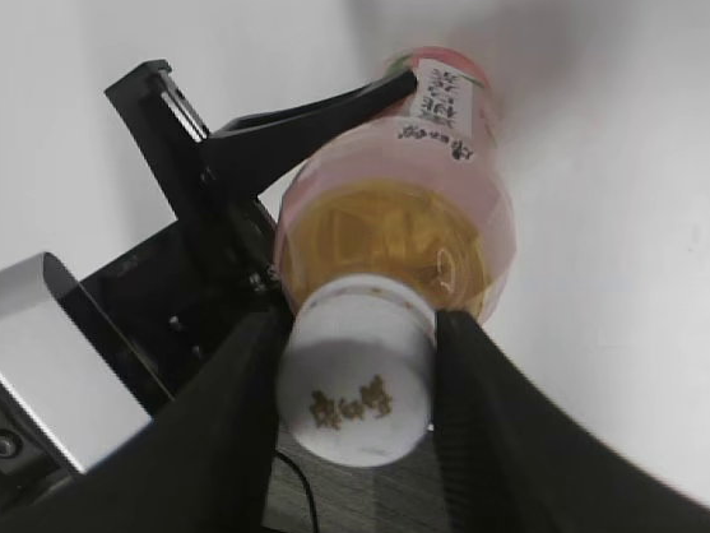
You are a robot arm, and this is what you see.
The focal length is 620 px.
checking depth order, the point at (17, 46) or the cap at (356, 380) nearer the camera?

The cap at (356, 380)

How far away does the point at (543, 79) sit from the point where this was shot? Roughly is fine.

29 centimetres

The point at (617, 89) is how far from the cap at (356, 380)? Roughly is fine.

22 centimetres

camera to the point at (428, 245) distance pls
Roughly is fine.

14 centimetres

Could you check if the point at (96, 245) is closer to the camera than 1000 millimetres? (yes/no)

Yes

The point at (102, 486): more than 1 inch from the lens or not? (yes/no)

Yes

